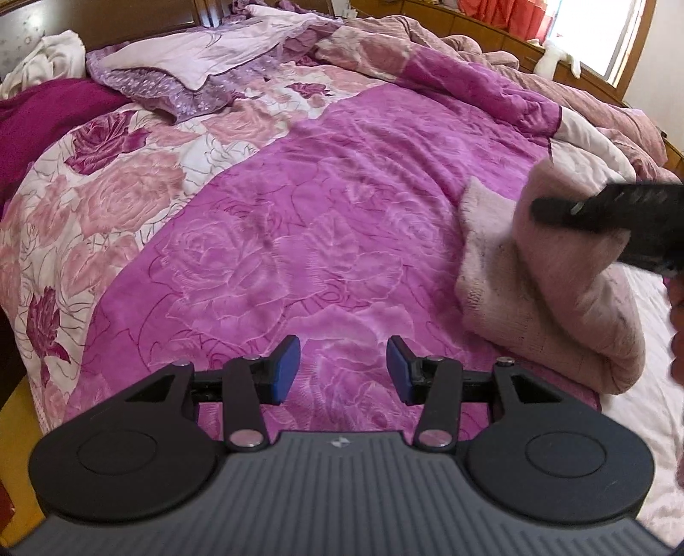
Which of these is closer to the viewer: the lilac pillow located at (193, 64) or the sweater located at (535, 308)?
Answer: The sweater
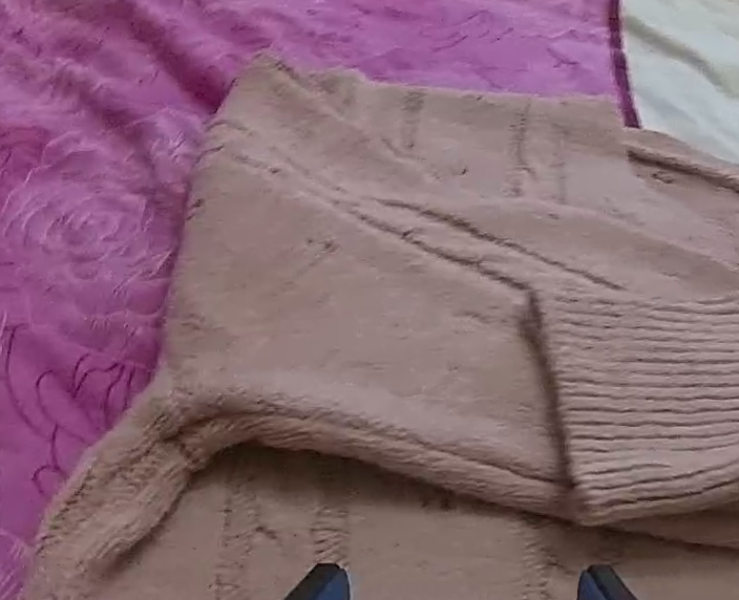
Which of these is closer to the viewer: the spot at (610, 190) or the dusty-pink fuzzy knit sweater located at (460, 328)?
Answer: The dusty-pink fuzzy knit sweater located at (460, 328)
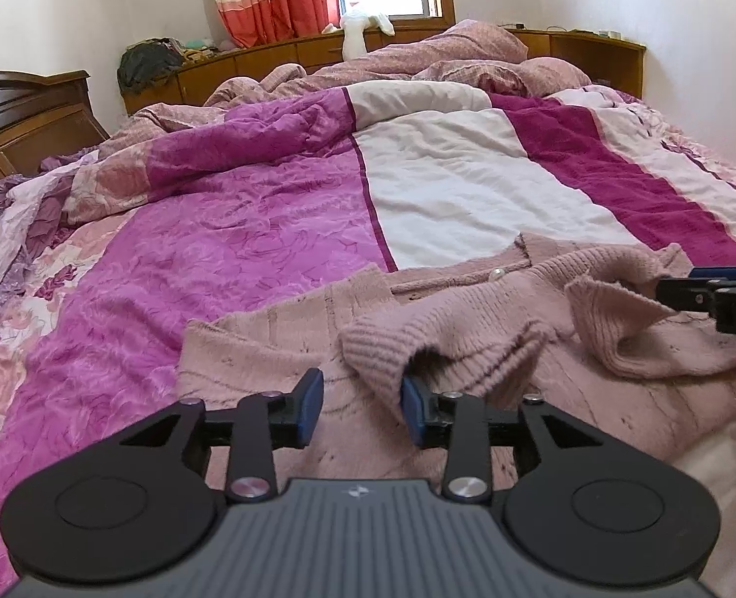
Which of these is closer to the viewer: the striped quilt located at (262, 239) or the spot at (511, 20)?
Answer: The striped quilt located at (262, 239)
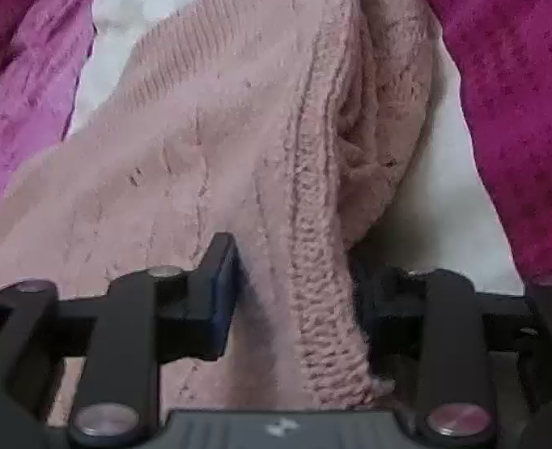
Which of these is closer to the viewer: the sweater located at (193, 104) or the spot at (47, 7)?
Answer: The sweater located at (193, 104)
